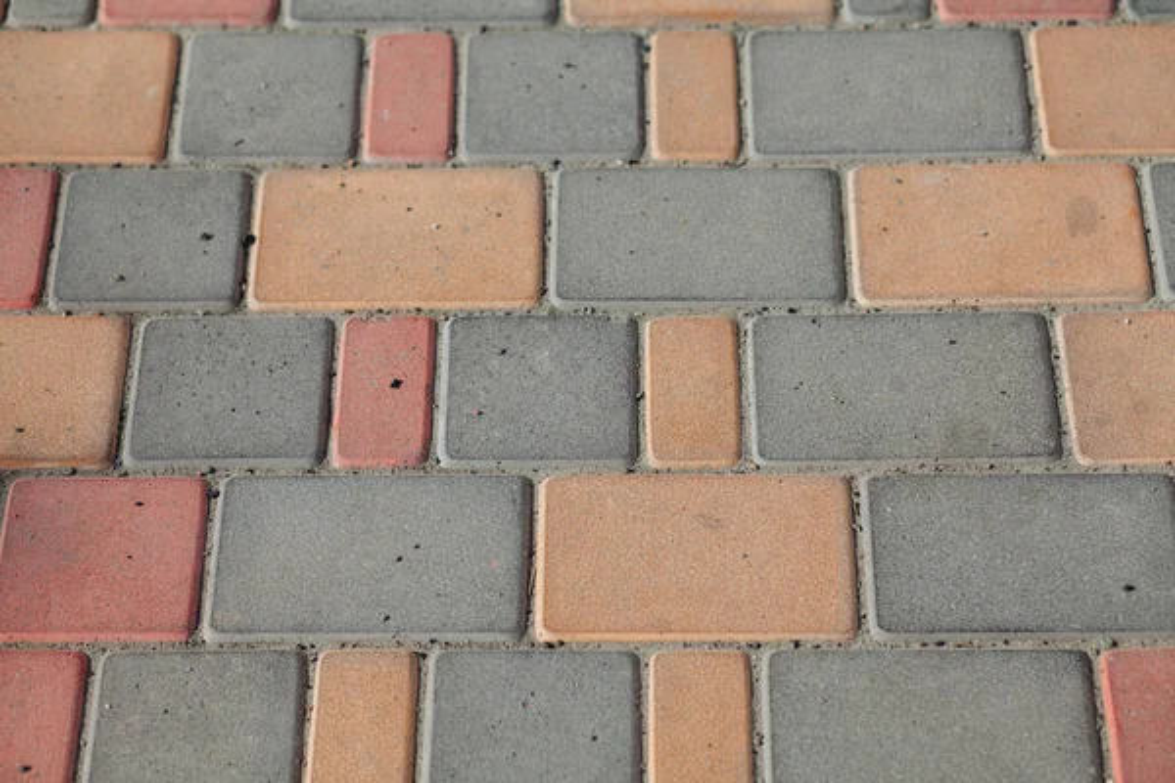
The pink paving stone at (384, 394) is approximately 53 millimetres in width.
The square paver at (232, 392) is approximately 114 millimetres in width.
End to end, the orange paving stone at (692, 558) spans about 175 millimetres.
